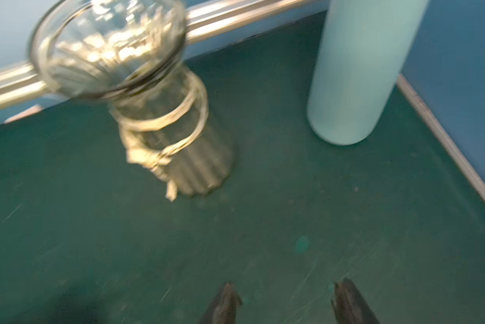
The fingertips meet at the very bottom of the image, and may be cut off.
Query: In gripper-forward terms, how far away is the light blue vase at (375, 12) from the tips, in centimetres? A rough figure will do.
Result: 16
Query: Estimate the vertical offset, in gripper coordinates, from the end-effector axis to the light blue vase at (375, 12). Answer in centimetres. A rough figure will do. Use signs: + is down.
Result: -9
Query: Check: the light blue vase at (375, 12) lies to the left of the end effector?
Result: no
